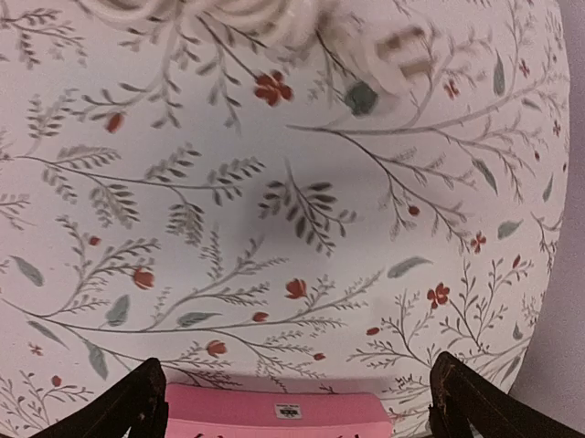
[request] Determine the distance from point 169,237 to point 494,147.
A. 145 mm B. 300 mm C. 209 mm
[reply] C.
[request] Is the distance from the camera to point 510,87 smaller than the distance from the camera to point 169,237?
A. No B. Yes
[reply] A.
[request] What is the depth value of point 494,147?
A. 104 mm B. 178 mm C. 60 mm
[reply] B.
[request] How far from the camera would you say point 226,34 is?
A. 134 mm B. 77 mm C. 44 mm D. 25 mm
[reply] A.
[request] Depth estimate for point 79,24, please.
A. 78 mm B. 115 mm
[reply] B.
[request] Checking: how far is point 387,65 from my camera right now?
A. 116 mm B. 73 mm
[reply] A.
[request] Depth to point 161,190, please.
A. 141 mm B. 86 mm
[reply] A.
